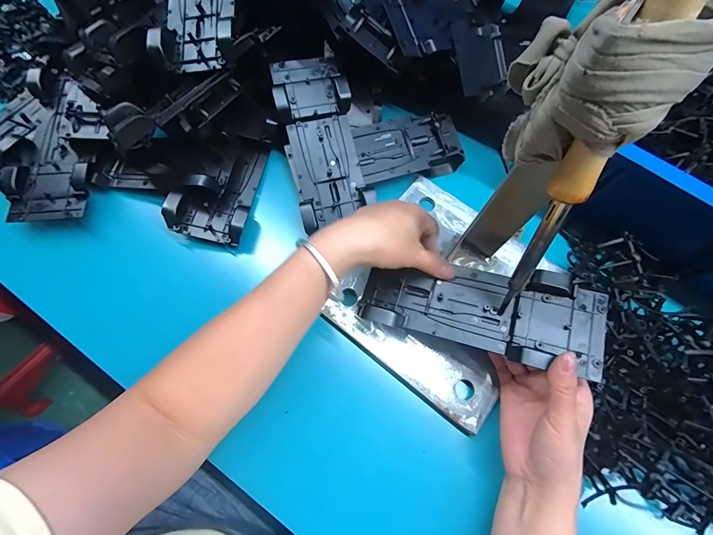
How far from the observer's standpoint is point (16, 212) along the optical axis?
1.125 feet

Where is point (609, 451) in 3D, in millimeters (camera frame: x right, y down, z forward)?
(221, 161, 302)

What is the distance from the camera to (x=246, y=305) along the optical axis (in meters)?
0.262

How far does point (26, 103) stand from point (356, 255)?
1.474ft

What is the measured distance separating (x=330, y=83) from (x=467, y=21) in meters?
0.172

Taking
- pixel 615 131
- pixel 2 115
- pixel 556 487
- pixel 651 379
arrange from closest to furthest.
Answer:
pixel 615 131, pixel 556 487, pixel 651 379, pixel 2 115

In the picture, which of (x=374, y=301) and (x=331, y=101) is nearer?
(x=374, y=301)

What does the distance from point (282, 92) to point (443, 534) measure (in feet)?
1.458

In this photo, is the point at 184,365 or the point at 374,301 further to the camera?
the point at 374,301

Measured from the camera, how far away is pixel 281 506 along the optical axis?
32.1 centimetres

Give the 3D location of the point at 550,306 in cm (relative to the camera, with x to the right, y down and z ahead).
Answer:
(15.7, 3.2, 28.0)

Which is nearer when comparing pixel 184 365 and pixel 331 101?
pixel 184 365

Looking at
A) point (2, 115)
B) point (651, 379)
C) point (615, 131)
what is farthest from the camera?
point (2, 115)

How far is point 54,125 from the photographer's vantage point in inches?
15.14

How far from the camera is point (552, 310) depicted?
0.279 metres

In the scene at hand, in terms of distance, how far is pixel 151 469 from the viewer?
0.742 feet

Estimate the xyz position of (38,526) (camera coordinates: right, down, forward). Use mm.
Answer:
(-159, 129, 172)

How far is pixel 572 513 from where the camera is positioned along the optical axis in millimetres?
243

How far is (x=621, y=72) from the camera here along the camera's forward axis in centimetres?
14.5

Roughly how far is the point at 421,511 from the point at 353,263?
0.243m

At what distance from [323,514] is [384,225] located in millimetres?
274

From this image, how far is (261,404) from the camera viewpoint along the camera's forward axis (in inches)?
13.47

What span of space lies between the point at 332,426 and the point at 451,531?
0.451 feet
